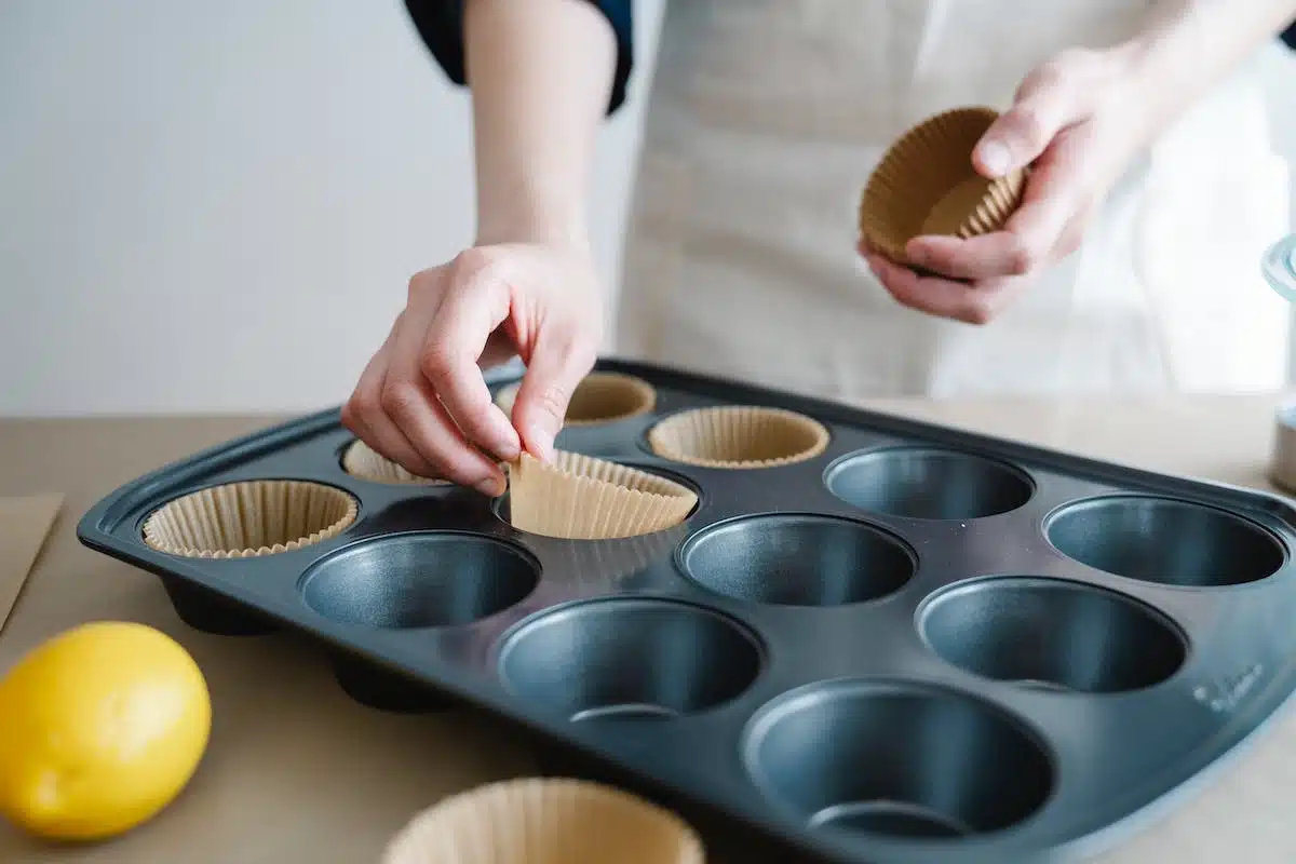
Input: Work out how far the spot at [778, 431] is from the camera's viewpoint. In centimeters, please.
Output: 63.4 centimeters
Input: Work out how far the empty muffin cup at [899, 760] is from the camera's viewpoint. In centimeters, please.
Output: 46.7 centimeters
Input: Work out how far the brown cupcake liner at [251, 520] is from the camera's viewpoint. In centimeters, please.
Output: 58.0 centimeters
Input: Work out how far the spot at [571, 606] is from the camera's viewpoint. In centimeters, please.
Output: 49.4 centimeters
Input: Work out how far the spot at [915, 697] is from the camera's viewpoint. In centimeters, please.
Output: 45.8 centimeters
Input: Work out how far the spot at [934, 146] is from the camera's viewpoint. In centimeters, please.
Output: 64.9 centimeters
